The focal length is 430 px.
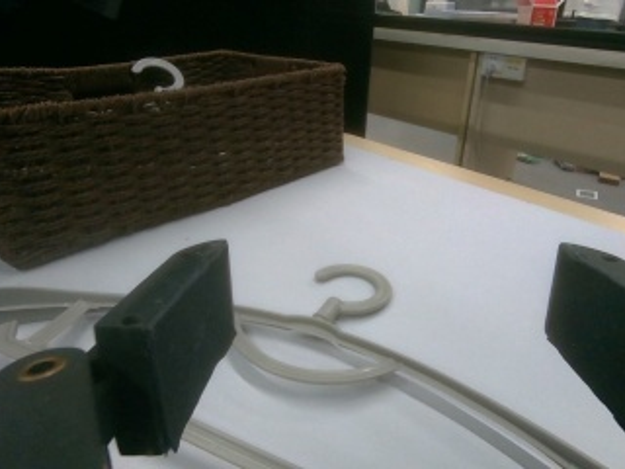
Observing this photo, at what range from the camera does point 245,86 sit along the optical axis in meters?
0.43

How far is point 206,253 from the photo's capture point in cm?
9.2

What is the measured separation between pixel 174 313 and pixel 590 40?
1628 mm

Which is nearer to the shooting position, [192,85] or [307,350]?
[307,350]

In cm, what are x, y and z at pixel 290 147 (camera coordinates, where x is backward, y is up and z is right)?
(-49.5, 10.0, -2.5)

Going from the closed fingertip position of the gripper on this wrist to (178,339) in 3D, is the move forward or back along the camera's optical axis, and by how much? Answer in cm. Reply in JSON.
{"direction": "back", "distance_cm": 3.7}

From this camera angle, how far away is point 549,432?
210 mm

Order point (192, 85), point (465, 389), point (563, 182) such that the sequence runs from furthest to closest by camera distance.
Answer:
1. point (563, 182)
2. point (192, 85)
3. point (465, 389)

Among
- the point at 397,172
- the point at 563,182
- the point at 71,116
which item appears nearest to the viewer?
the point at 71,116

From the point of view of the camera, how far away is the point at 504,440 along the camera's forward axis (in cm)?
21.1

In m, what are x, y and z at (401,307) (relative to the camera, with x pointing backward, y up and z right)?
(-0.307, -0.054, 0.065)

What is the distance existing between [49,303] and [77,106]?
0.499 ft

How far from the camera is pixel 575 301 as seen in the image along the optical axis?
8.8cm

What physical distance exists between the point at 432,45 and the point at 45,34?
1.47m

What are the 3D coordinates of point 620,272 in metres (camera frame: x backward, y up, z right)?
(-0.079, -0.008, 0.061)

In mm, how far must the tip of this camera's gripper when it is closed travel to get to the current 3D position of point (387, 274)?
237

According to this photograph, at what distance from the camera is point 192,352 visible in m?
0.08

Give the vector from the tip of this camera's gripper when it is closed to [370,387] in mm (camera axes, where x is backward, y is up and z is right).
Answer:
(-135, -83, 15)

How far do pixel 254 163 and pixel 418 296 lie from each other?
0.24 m

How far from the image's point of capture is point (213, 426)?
0.23 metres

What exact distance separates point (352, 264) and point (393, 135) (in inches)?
72.72

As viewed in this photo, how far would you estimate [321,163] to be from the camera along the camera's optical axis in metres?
0.54

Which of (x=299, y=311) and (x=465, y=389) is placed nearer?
(x=465, y=389)

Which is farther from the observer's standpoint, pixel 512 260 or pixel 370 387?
pixel 512 260

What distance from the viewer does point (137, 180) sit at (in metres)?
0.39

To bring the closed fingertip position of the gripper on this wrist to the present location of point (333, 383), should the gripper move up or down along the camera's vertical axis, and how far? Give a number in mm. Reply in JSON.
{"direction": "down", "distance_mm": 79}

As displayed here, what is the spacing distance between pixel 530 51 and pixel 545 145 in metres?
0.36
